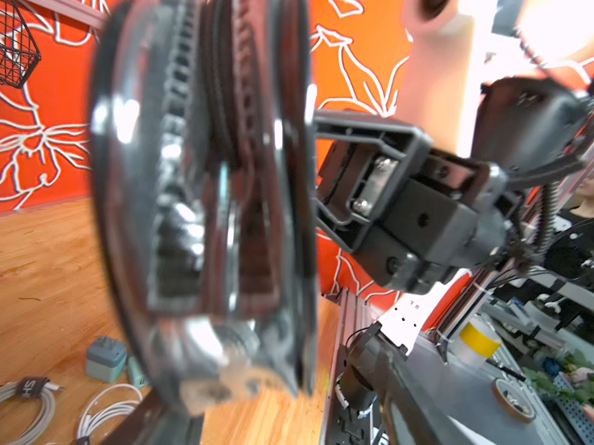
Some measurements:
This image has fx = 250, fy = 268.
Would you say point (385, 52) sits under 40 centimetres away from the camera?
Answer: no
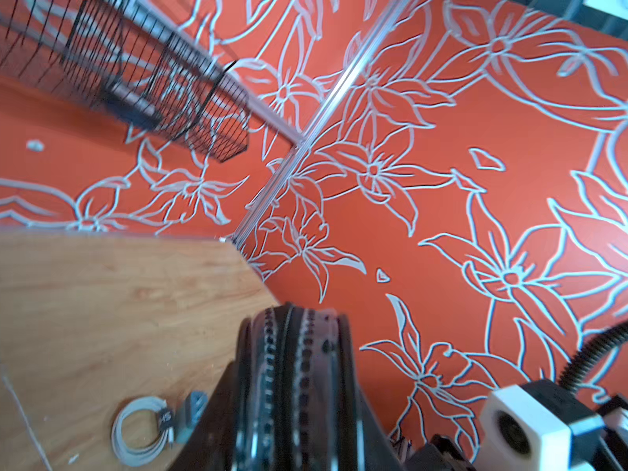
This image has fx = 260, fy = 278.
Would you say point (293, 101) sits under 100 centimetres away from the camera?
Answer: yes
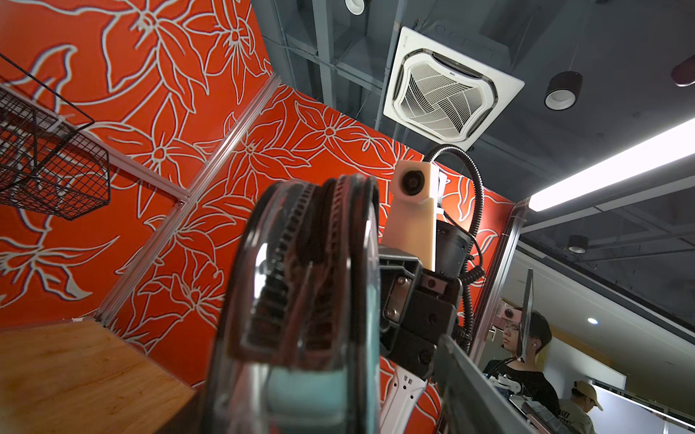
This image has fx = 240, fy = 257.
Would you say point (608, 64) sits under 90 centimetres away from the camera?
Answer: no
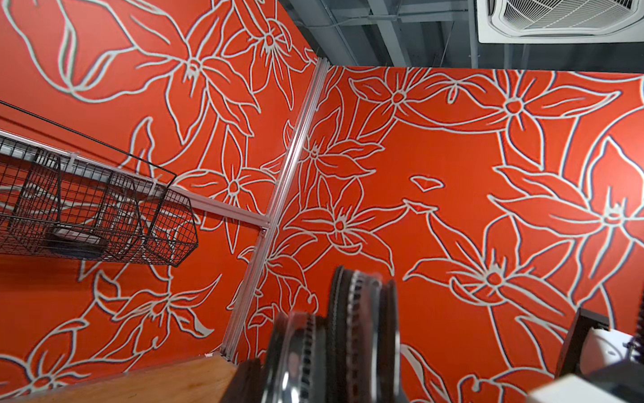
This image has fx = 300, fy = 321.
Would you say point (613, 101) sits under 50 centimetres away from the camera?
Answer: no
